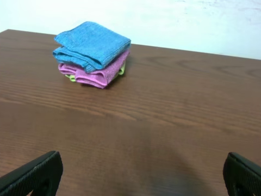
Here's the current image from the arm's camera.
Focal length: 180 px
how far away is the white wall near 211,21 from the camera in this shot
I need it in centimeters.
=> About 53.8cm from the camera.
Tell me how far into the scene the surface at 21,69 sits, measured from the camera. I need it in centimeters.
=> Depth: 45.0cm.
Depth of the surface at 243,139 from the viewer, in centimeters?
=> Looks like 29.9cm.
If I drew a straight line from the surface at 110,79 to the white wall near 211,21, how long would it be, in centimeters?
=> Estimated: 39.0cm.
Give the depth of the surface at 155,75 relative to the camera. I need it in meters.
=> 0.452m, roughly.
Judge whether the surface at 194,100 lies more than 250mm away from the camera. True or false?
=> true
